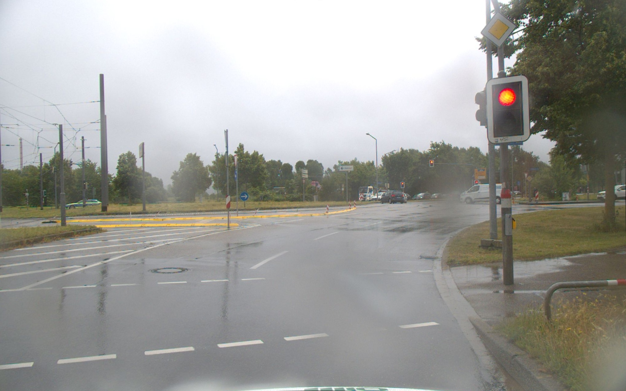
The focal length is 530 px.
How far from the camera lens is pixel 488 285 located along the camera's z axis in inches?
336

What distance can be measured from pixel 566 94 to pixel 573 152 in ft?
34.4

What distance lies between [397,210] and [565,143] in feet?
37.8

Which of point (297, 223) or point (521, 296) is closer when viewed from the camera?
point (521, 296)

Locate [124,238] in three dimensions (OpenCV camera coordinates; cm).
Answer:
(-594, 136, 1617)

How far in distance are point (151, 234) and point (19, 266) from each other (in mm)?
7264

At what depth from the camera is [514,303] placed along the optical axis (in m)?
7.13

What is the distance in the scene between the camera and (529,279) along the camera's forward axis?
8.78 meters

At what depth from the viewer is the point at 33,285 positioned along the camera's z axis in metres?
8.29

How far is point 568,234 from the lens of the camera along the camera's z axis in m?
16.5

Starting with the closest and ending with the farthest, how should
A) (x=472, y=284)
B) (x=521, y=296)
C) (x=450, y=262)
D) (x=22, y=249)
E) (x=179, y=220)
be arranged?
(x=521, y=296), (x=472, y=284), (x=450, y=262), (x=22, y=249), (x=179, y=220)

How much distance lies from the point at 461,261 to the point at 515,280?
2482mm

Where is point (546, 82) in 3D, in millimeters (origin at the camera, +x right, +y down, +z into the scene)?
(6788, -3107, 15630)

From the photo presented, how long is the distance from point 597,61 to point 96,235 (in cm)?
1604

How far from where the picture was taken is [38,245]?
47.8 ft

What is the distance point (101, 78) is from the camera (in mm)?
34245

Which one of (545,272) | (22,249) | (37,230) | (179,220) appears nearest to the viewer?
(545,272)

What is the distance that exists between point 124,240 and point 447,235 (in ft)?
32.8

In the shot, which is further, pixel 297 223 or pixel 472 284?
pixel 297 223

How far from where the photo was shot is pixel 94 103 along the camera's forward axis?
34262 mm

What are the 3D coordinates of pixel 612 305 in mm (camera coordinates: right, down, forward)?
(2990, 1092, 5341)

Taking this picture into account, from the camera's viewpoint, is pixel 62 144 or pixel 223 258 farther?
pixel 223 258

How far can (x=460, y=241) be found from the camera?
46.1 ft
